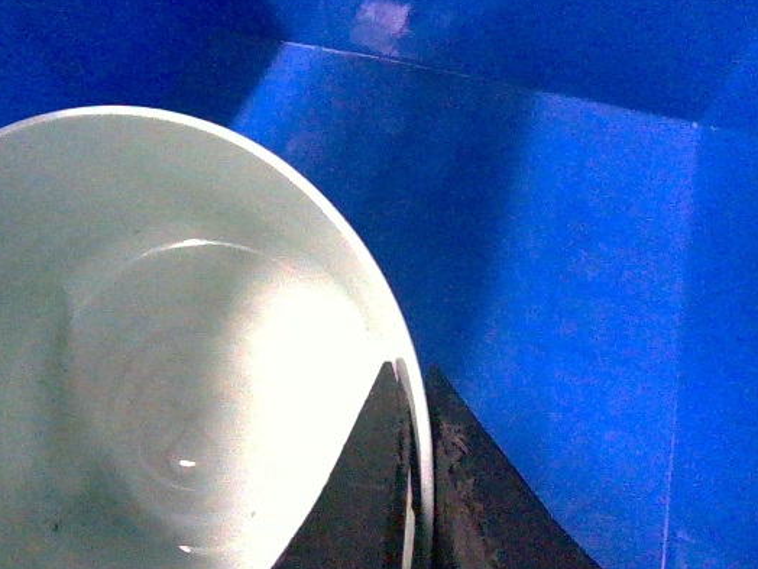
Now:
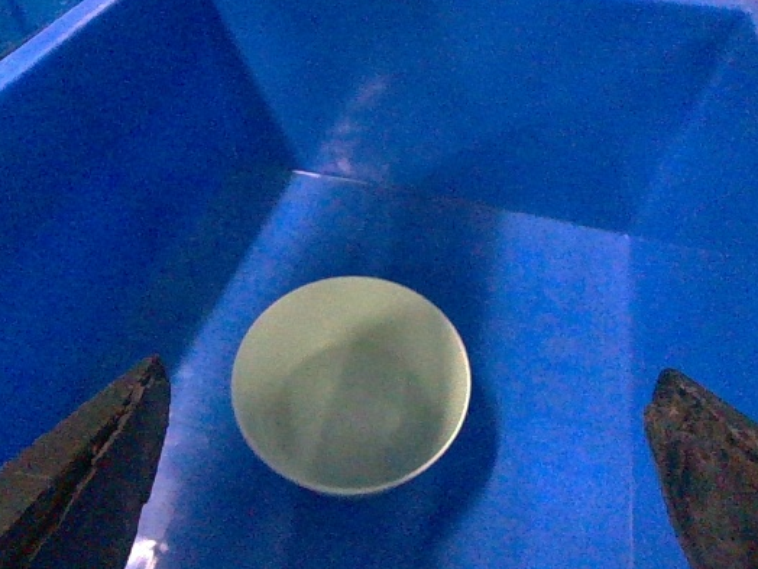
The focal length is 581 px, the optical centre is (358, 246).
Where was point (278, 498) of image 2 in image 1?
hidden
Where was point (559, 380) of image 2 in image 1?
[595, 307]
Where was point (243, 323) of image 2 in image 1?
hidden
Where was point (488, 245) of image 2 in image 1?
[517, 135]
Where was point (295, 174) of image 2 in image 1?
[283, 46]
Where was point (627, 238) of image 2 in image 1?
[696, 127]
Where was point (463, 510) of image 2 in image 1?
hidden
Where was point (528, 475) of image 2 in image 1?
[546, 427]
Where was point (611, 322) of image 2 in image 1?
[668, 235]
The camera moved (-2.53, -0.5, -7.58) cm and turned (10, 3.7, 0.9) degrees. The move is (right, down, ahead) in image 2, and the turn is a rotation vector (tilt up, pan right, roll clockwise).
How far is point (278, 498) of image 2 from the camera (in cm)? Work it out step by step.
In image 1: hidden, so can't triangulate
Estimated depth ≈ 29.8 cm
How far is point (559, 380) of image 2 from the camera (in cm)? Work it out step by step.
In image 1: (595, 307)
Lens distortion: small
Without the rotation = (595, 307) rotated by (-10, -3.7, -0.9) degrees = (561, 406)
Shift in y = 406 - 380 = 26 px
Pixels from centre = 406 - 246 = 160 px
Depth = (focal length · move down - pixels from centre · move ahead) / shift = (581 · (-0.5) - 160 · (-7.58)) / 26 = (-290.5 - (-1212.8)) / 26 = 922.3 / 26 = 35.5 cm
